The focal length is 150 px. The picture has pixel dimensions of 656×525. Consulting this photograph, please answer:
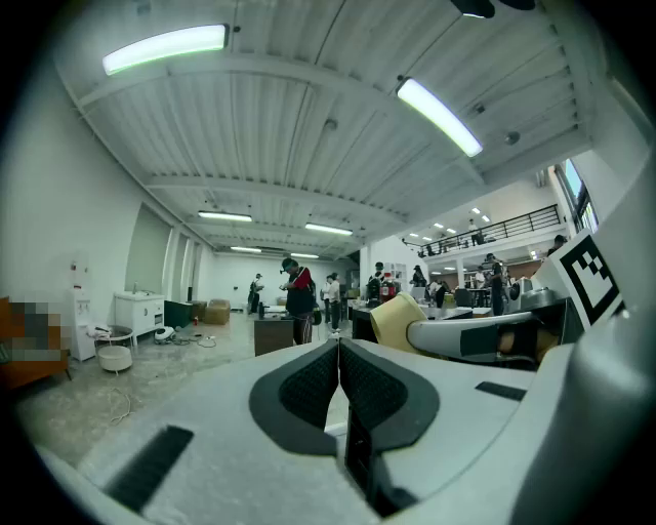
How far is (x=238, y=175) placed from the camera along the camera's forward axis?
2.213 metres

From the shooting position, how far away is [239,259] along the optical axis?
18.494 ft

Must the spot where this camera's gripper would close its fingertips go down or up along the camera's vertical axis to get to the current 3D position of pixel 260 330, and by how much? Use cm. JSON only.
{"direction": "down", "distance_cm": 77.6}

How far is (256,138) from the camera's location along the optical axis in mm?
1566

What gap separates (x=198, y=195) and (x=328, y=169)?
9.197ft

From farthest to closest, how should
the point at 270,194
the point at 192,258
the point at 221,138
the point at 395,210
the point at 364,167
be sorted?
the point at 192,258
the point at 395,210
the point at 270,194
the point at 364,167
the point at 221,138

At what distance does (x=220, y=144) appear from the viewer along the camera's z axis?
1524mm

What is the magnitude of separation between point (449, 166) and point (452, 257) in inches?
184.60

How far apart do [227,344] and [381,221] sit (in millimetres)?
4597

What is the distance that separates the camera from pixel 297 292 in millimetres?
2211

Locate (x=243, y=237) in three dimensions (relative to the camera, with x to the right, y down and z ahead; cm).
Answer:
(-324.8, -92.6, 524.7)

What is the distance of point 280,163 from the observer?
2.064 meters

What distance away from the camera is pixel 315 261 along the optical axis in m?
5.768

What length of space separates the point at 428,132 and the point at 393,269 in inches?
175.09

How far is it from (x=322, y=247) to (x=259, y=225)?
2458mm

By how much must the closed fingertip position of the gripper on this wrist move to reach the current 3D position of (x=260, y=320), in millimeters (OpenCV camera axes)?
(-861, 651, 1609)

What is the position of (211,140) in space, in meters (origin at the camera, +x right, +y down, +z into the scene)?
(-1.586, -1.613, 1.429)

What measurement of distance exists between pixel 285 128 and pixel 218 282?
5920 millimetres

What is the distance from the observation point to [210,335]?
2759mm

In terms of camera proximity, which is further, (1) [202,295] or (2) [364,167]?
(1) [202,295]

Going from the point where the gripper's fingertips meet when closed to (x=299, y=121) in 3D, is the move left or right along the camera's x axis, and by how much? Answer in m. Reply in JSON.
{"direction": "left", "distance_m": 0.368}

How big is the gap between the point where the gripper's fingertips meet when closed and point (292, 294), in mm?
2242

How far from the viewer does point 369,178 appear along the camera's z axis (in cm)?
242.4

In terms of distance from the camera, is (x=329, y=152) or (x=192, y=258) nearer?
(x=329, y=152)

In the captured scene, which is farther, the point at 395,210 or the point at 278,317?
the point at 395,210

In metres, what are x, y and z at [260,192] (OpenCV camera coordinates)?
(-1.230, -1.226, 2.437)

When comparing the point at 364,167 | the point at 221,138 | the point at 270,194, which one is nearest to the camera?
the point at 221,138
